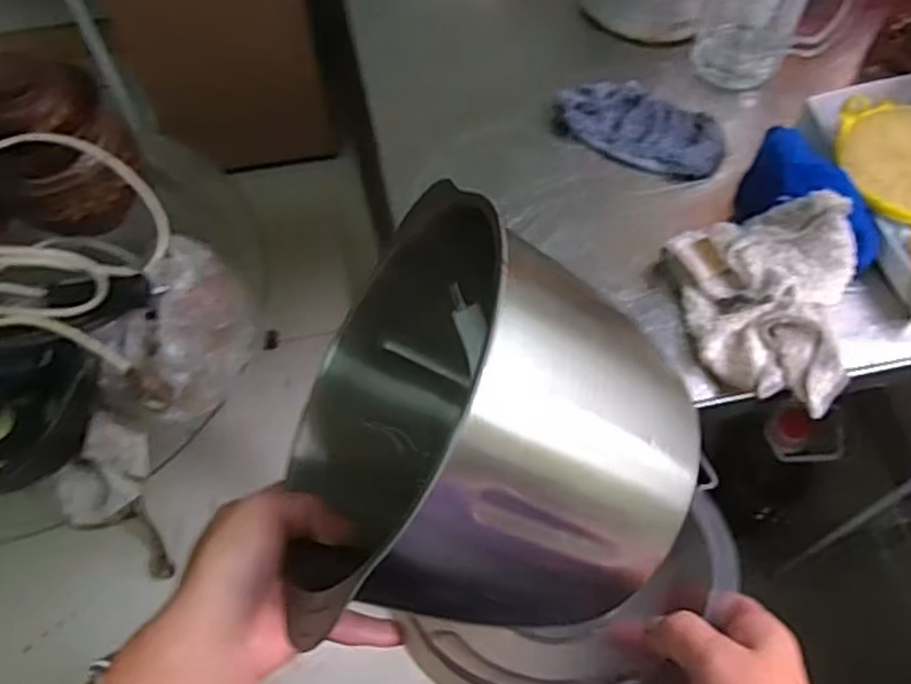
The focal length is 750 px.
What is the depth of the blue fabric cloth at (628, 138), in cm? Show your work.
Edge pixels: (557, 95), (721, 166)
True span ≈ 15.3 cm
Span in pixels = √((721 − 557)² + (166 − 95)²) = 179 px
Distance from the camera = focal length × true span ÷ span in pixels = 750 × 15.3 ÷ 179 = 64.1 cm
